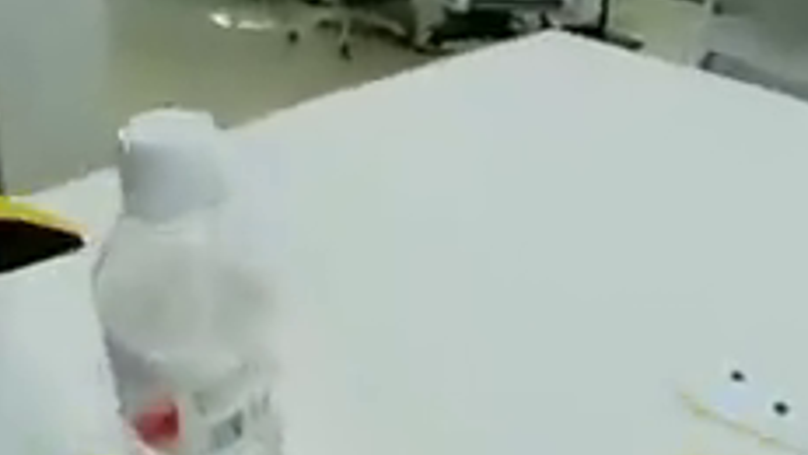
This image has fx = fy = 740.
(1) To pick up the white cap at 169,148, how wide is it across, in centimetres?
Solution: 3.1 centimetres
